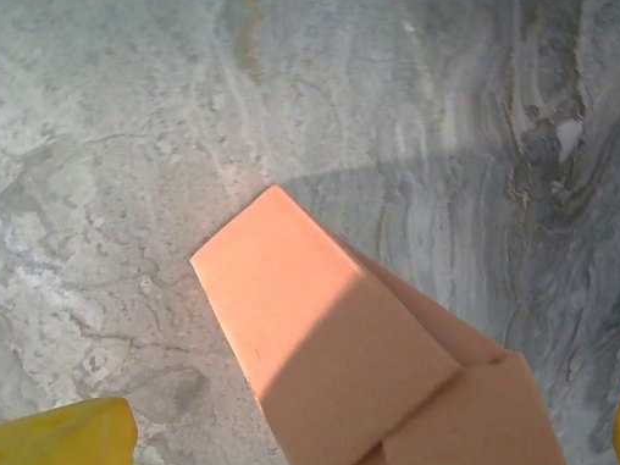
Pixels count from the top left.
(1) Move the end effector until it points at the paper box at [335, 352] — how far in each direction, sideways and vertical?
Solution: left by 0.8 cm, up by 0.1 cm
